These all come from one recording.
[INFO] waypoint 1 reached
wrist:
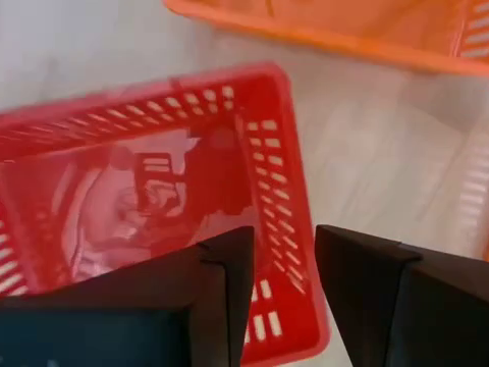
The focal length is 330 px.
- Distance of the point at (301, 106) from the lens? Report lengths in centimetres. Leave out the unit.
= 17.0
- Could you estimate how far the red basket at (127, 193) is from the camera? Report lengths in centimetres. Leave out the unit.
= 18.4
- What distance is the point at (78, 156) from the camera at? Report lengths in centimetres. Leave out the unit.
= 18.1
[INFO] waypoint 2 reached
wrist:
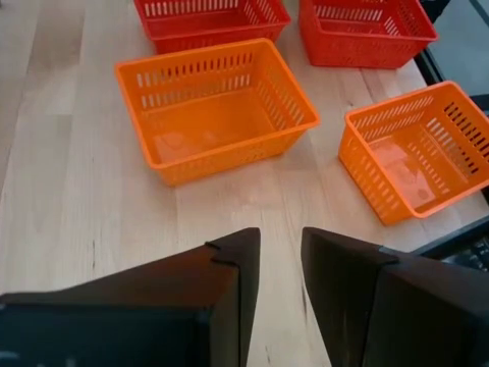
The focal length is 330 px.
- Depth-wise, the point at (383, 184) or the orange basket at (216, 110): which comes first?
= point at (383, 184)
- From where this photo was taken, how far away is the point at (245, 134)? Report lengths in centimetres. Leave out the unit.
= 34.5
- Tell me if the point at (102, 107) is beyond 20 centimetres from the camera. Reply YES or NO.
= YES.
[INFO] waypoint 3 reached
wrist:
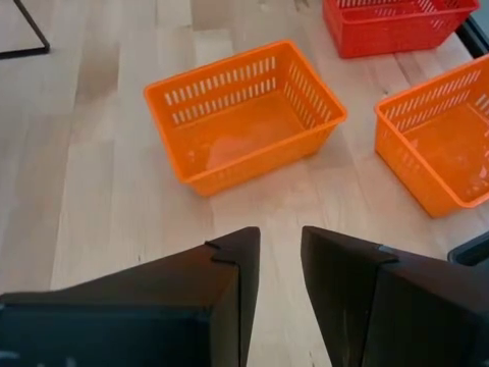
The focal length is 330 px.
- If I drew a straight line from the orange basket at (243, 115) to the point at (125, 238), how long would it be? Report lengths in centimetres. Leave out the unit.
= 17.3
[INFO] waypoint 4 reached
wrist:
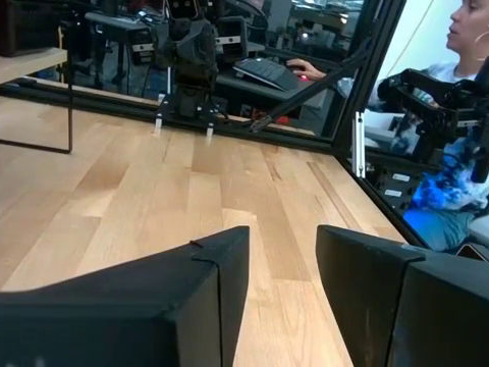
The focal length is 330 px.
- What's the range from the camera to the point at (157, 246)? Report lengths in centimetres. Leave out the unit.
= 36.1
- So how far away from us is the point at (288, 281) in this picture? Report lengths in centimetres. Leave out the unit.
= 35.7
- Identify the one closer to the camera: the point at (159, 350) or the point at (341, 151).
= point at (159, 350)
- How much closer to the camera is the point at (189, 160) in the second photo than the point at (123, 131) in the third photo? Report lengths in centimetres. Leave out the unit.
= 9.4
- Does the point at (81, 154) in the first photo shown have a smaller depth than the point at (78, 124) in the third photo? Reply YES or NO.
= YES.
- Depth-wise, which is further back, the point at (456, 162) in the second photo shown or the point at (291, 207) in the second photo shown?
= point at (456, 162) in the second photo shown
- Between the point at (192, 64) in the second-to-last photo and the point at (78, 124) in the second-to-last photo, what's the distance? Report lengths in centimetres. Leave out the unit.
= 14.9
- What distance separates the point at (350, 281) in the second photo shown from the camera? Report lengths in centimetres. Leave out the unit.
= 7.1
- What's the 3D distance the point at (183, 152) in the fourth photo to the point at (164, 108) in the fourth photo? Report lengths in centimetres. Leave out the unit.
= 14.5
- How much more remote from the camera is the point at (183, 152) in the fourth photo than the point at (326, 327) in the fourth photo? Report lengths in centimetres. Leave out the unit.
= 31.2
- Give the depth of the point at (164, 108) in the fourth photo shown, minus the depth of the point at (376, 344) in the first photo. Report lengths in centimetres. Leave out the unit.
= 64.1
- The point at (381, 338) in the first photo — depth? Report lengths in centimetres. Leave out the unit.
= 6.8
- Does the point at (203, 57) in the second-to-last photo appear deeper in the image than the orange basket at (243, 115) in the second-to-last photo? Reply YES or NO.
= YES.
